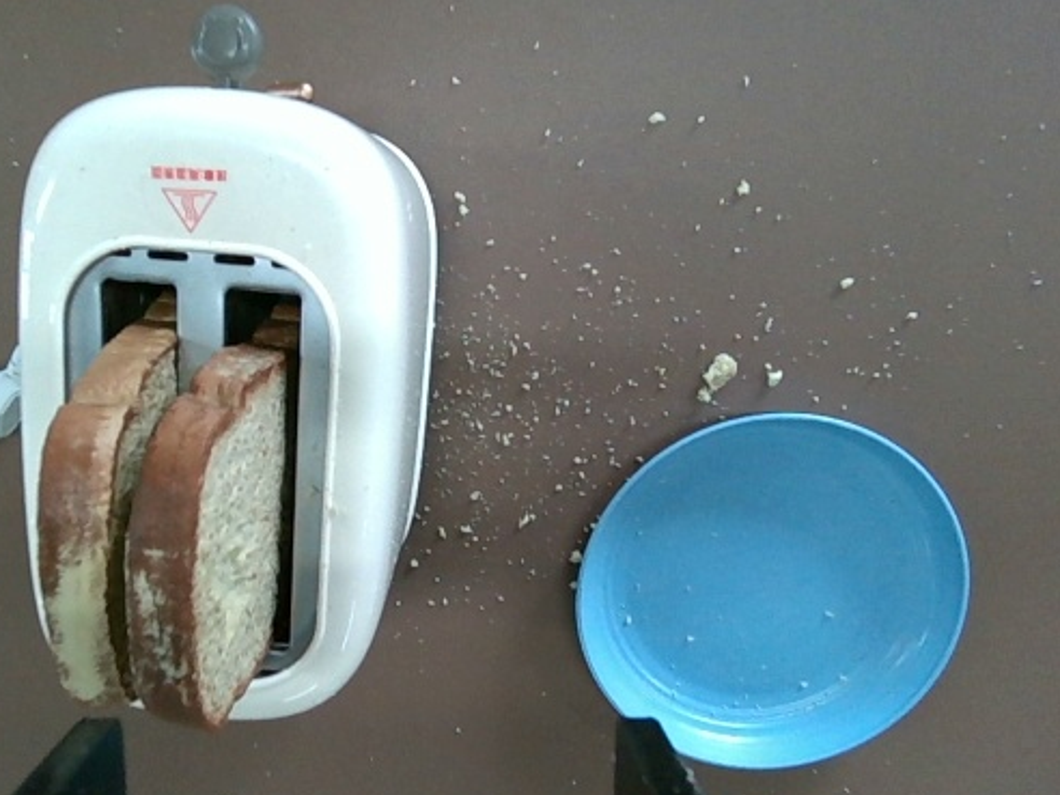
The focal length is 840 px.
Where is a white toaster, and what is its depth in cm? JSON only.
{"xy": [233, 197], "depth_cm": 25.8}
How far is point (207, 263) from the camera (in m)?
0.268
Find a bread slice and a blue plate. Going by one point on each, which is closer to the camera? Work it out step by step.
Bread slice: at (205, 518), depth ≈ 22.2 cm
Blue plate: at (774, 593), depth ≈ 44.7 cm
Depths: 22.2 < 44.7
Closer: bread slice
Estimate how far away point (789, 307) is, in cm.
41.6
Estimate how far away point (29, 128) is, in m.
0.414
